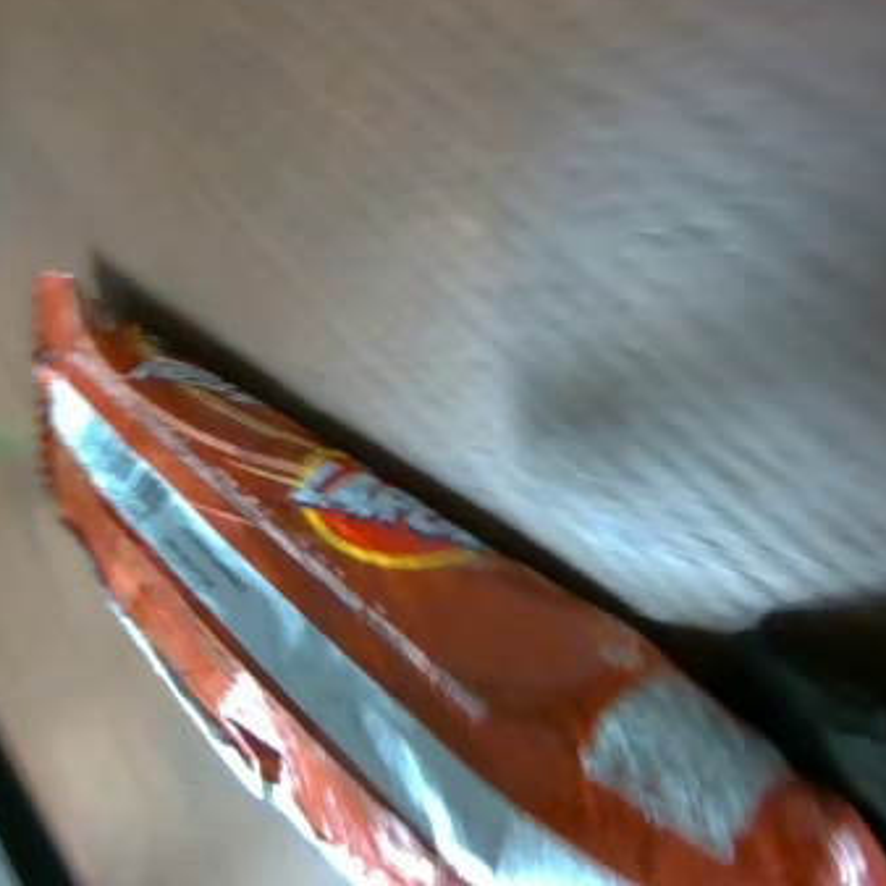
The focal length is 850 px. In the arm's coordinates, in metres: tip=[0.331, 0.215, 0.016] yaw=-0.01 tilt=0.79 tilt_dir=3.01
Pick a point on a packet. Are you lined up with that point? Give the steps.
Packet: pixel (378, 596)
Going straight down, the gripper lands at: (390, 673)
Error right in the picture ≈ -0.008 m
Error up in the picture ≈ 0.005 m
Picture right, in the arm's axes = (cos(yaw), sin(yaw)) = (cos(-0.01), sin(-0.01)) = (1.000, -0.010)
Picture up, in the arm's axes = (-sin(yaw), cos(yaw)) = (0.010, 1.000)
Move = error right * picture right + error up * picture up = -0.008 * (1.000, -0.010) + 0.005 * (0.010, 1.000) = (-0.008, 0.005) m
Target = tip + move = (0.331, 0.215) + (-0.008, 0.005) = (0.323, 0.220) m
Distance to move = sqrt((-0.008)^2 + 0.005^2) = 0.009 m
Lined up (within 0.02 m)? 0.009 < 0.02, so yes
